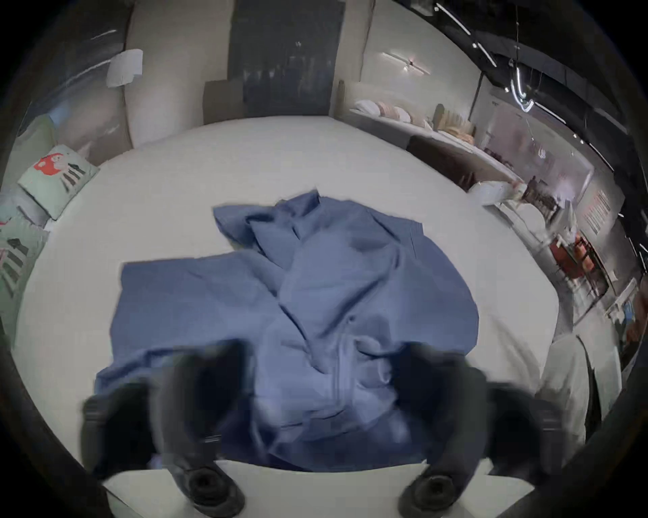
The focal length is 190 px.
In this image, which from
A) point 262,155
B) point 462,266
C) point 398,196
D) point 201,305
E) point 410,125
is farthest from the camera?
point 410,125

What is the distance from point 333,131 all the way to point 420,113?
10.581ft

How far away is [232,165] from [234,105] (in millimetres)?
1463

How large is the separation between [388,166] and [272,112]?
96.82 inches

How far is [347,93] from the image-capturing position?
2.011 metres

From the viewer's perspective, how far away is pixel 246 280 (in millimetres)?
155

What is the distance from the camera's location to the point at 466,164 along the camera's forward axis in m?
1.115

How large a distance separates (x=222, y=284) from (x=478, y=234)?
0.483 meters

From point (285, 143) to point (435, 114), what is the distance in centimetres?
433.2

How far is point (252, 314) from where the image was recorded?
13.5 cm

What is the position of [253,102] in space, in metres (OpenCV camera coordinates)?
(-0.908, -2.012, 1.816)

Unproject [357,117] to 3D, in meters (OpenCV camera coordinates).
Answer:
(0.431, -1.850, 2.050)

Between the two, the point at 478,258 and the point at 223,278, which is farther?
the point at 478,258

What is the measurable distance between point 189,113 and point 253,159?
2.312m

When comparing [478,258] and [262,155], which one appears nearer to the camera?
[478,258]

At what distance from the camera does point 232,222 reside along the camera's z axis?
0.193 m

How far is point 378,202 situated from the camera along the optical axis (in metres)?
0.343

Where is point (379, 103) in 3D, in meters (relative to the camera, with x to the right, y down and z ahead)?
(0.772, -2.183, 2.050)

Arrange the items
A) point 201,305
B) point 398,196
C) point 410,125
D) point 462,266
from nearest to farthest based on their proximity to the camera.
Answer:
point 201,305
point 462,266
point 398,196
point 410,125

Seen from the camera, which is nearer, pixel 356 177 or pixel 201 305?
pixel 201 305

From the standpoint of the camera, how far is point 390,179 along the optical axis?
0.436 meters

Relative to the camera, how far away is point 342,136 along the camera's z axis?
68.5 centimetres

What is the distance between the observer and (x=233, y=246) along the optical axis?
21.7 centimetres
